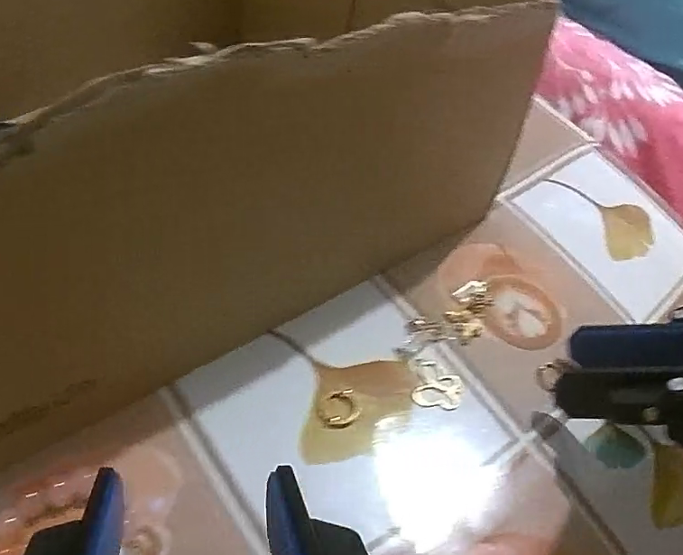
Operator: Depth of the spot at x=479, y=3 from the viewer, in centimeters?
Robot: That's 21.8 cm.
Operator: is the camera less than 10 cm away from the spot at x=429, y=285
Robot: no
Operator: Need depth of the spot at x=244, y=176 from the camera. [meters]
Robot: Around 0.133 m.
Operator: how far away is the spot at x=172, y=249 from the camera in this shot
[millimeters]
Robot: Around 132 mm.
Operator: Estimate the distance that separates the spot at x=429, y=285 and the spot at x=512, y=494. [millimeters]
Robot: roughly 91 mm
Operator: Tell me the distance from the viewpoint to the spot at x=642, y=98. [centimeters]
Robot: 37.3 cm or so.
